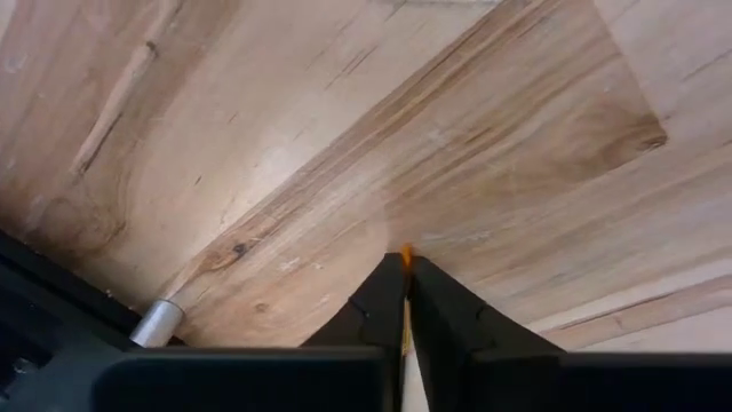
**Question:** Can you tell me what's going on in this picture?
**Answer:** A close view looks down on a wooden surface with streaky grain, with dark gripper parts along the bottom and a small silvery cylinder near the lower left.

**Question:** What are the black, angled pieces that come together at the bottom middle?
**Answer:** The gripper's fingers

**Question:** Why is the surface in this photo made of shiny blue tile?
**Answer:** It isn't blue tile; the surface is brown and tan wood.

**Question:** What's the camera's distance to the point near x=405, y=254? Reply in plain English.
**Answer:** Seen from the camera, the point near x=405, y=254 lies at a depth of 97 mm.

